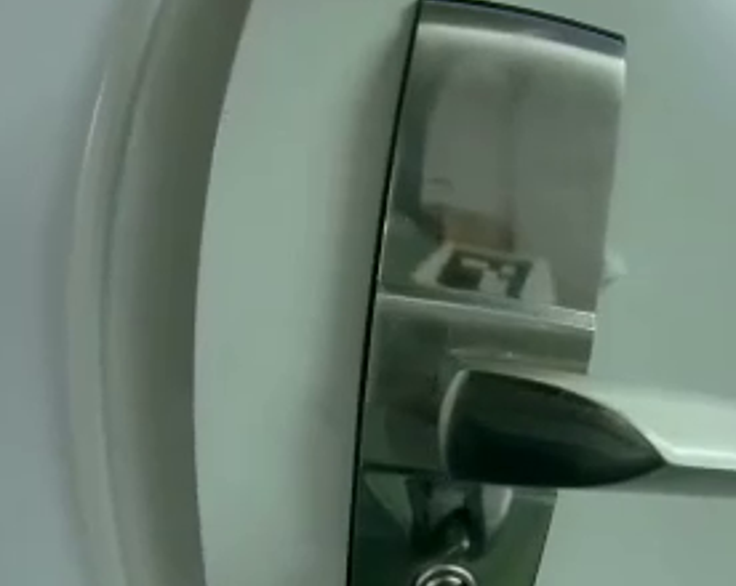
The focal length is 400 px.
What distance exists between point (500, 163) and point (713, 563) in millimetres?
171

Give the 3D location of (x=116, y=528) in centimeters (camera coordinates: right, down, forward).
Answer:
(-15.5, 12.4, 19.7)

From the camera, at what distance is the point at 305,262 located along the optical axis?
0.423ft

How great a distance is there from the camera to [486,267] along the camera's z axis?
11.3cm

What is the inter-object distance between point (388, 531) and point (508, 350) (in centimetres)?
6.7

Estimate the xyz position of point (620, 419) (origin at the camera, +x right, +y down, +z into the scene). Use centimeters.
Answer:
(3.9, 1.8, 5.3)

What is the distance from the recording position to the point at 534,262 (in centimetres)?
11.1

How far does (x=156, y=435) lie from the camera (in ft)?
0.612

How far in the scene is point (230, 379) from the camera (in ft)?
0.430

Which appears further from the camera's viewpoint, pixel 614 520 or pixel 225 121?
pixel 225 121

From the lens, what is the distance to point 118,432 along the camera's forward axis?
0.645 feet

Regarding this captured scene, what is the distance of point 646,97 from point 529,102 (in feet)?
0.156

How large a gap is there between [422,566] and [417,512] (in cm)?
2.0

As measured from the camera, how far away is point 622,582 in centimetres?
10.4

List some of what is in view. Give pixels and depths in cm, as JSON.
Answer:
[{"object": "steel lock plate", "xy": [486, 190], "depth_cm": 11.6}, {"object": "lever handle", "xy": [692, 446], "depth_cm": 4.8}]

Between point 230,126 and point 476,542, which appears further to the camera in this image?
point 230,126

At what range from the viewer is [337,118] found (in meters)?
0.132
